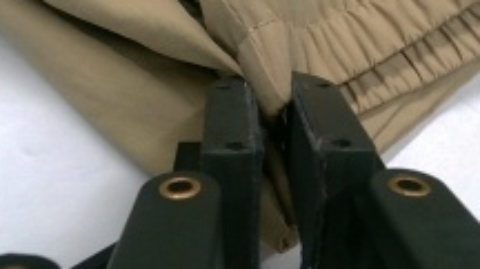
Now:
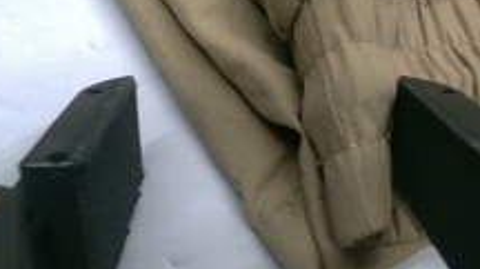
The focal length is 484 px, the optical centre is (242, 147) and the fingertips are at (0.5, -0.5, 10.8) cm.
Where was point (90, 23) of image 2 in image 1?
[22, 128]
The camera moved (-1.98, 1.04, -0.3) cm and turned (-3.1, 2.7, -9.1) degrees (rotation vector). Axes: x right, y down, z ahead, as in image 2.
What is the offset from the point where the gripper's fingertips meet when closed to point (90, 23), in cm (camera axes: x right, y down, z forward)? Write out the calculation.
Match in image 1: (22, 128)
Lens distortion: small
Without the rotation = (22, 128) rotated by (3.1, -2.7, 9.1) degrees = (1, 64)
Shift in x = 1 - 90 = -89 px
Pixels from centre = 1 - 242 = -241 px
Depth = (focal length * move right - pixels from centre * move ahead) / shift = (484 * (-1.98) - (-241) * (-0.3)) / (-89) = (-958.32 - 72.3) / (-89) = -1030.62 / (-89) = 11.6 cm
Right of the camera = (x - centre x) * depth / focal length = (90 - 242) * 11.6 / 484 = -3.6 cm
Down from the camera = (y - centre y) * depth / focal length = (23 - 147) * 11.6 / 484 = -3.0 cm
From the fingertips = (right, down, depth) - fingertips = (-3.6, -3.0, 11.6) - (0.5, -0.5, 10.8) = (-4.1, -2.5, 0.8) cm
Would closing now pinch that exact spot? no
